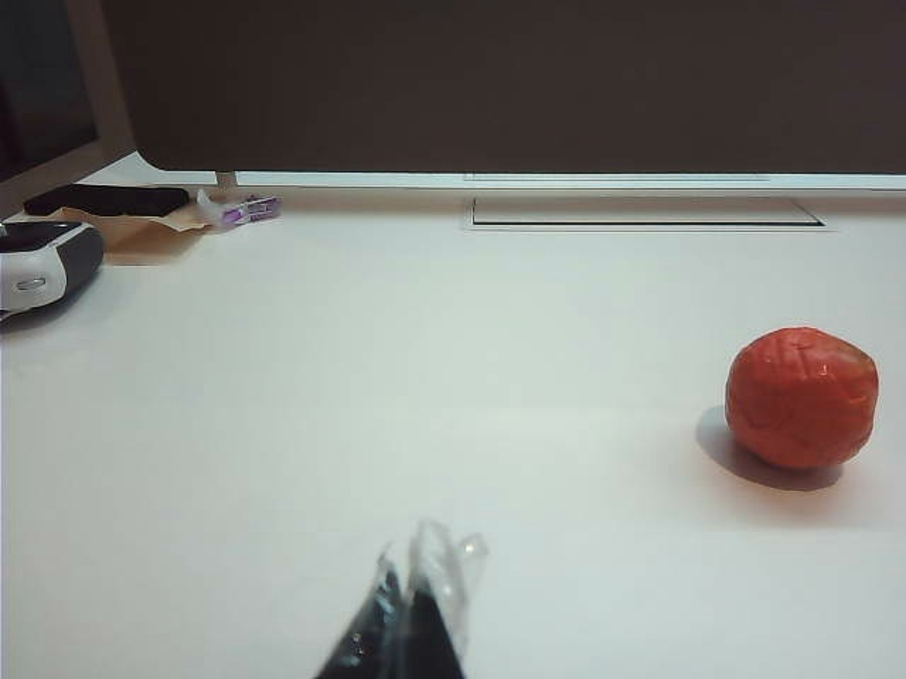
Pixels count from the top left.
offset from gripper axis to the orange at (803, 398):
right 17 cm, down 10 cm
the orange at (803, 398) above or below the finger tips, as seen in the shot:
above
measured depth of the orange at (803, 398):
32 cm
